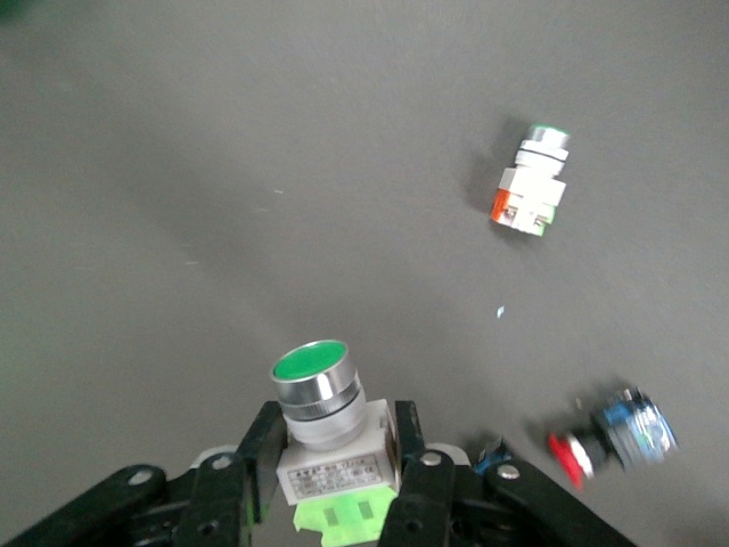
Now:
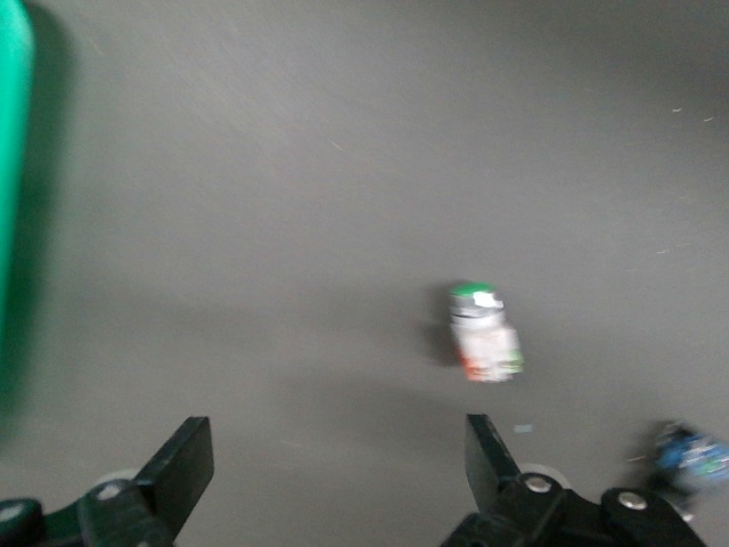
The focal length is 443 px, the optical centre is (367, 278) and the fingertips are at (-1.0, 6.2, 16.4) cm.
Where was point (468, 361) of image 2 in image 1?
[506, 194]
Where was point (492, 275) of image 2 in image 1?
[576, 120]
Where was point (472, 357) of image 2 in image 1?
[512, 191]
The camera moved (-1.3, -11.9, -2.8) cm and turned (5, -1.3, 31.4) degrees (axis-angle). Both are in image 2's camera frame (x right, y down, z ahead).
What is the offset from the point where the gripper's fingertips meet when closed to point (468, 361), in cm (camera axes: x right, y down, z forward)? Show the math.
Match in image 1: (506, 194)
Lens distortion: small
With the camera's turn undone = (506, 194) rotated by (-5, 1.3, -31.4) degrees = (461, 170)
Disparity in y = 170 - 361 = -191 px
Pixels from centre = 170 - 278 = -108 px
Depth = (focal length * move down - pixels from centre * move ahead) / disparity = (443 * (-11.9) - (-108) * (-2.8)) / (-191) = (-5271.7 - 302.4) / (-191) = -5574.1 / (-191) = 29.2 cm
Right of the camera = (x - centre x) * depth / focal length = (468 - 367) * 29.2 / 443 = 6.7 cm
Down from the camera = (y - centre y) * depth / focal length = (361 - 278) * 29.2 / 443 = 5.5 cm
From the fingertips = (right, down, depth) - fingertips = (6.7, 5.5, 29.2) - (-1.0, 6.2, 16.4) = (7.7, -0.7, 12.8) cm
Would closing now pinch that exact spot? no
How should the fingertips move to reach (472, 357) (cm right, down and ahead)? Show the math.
Match in image 1: (512, 191)
Lens distortion: small
With the camera's turn undone = (512, 191) rotated by (-5, 1.3, -31.4) degrees = (464, 164)
Disparity in y = 164 - 357 = -193 px
Pixels from centre = 164 - 278 = -114 px
Depth = (focal length * move down - pixels from centre * move ahead) / disparity = (443 * (-11.9) - (-114) * (-2.8)) / (-193) = (-5271.7 - 319.2) / (-193) = -5590.9 / (-193) = 29.0 cm
Right of the camera = (x - centre x) * depth / focal length = (472 - 367) * 29.0 / 443 = 6.9 cm
Down from the camera = (y - centre y) * depth / focal length = (357 - 278) * 29.0 / 443 = 5.2 cm
From the fingertips = (right, down, depth) - fingertips = (6.9, 5.2, 29.0) - (-1.0, 6.2, 16.4) = (7.9, -1.0, 12.6) cm
Would closing now pinch that exact spot? no
